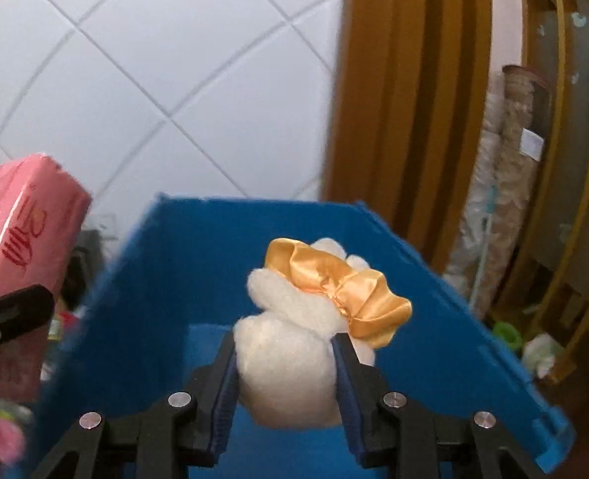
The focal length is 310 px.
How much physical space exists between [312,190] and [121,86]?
2.088 feet

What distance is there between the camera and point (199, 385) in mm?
84

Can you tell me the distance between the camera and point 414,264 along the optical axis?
0.40 m

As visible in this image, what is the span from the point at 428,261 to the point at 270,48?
83.3cm

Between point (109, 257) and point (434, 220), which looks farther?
point (434, 220)

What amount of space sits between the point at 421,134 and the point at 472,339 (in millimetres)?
669

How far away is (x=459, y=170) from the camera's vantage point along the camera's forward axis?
0.85m

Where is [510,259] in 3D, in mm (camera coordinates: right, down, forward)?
(947, 70, 1097)

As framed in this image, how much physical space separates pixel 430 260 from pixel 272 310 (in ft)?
3.21

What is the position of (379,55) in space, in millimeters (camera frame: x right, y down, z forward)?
(223, -487, 681)

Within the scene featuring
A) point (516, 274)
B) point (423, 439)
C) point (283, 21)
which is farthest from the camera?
point (516, 274)

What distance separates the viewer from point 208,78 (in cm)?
70.8

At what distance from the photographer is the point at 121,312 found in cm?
29.2

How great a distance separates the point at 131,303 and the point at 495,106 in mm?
1155

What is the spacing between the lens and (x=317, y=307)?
0.13 m

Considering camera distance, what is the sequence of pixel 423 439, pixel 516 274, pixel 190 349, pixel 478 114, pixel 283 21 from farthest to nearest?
pixel 516 274
pixel 478 114
pixel 283 21
pixel 190 349
pixel 423 439

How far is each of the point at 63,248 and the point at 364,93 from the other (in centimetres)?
77.0

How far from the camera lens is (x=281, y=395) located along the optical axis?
100 mm

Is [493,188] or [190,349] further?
[493,188]

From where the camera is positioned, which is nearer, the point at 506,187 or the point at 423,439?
the point at 423,439

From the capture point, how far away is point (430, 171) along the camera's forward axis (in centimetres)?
81.9

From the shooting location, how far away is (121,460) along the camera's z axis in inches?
2.27

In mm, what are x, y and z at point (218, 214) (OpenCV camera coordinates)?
(-147, -49, 579)
